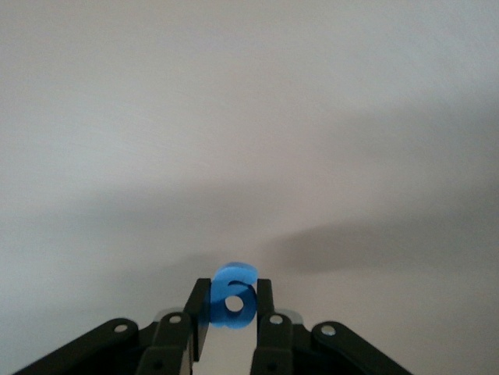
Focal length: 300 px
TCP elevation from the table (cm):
5.5
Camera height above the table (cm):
20.1
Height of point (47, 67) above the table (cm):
0.0
